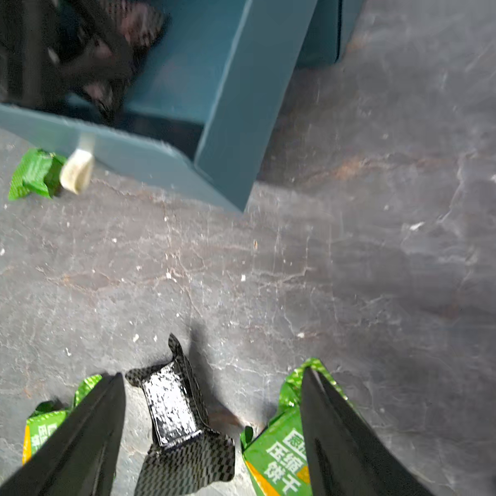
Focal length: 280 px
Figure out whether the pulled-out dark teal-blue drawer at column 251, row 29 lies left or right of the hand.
Right, that's it.

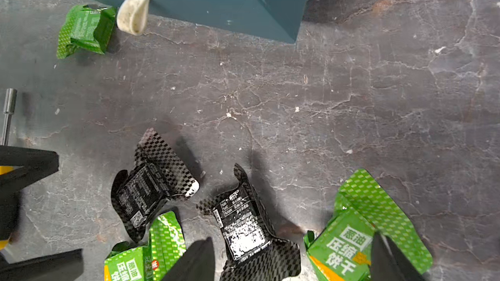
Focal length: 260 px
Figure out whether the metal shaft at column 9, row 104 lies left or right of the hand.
Left, that's it.

